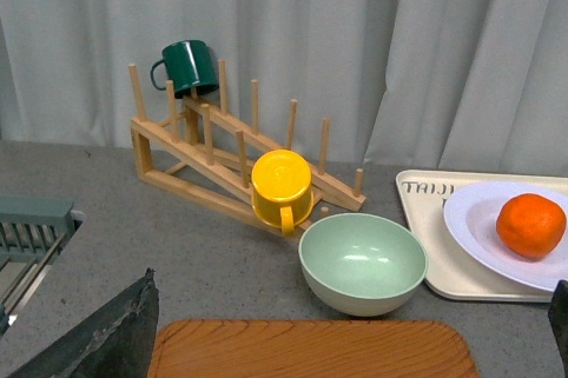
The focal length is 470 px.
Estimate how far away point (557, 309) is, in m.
0.096
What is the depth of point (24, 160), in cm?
73.7
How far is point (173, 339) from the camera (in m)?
0.447
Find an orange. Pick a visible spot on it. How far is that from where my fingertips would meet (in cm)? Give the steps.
Where the fingertips would meet: at (354, 291), depth ≈ 10.2 cm
Orange: at (532, 223), depth ≈ 55.3 cm
Forward = object depth - fingertip depth = 55.3 - 10.2 = 45.1 cm
Right of the fingertips ≈ 25.5 cm
Down from the fingertips ≈ 0.1 cm
Straight-line distance = sqrt(forward^2 + right^2 + down^2) = sqrt(45.1^2 + 25.5^2 + 0.1^2) = 51.8 cm
